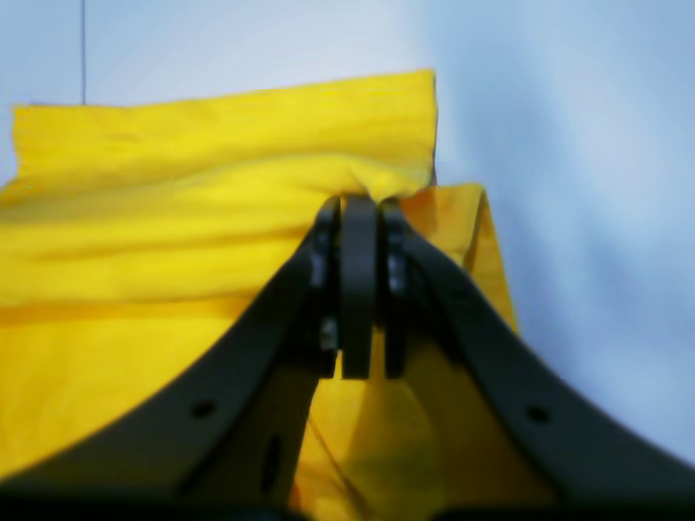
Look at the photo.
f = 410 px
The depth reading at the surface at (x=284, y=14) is 19.1 centimetres.
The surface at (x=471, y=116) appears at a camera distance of 17.6 centimetres.
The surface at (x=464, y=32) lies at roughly 17.7 centimetres from the camera.
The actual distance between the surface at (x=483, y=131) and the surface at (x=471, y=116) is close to 0.9 centimetres.
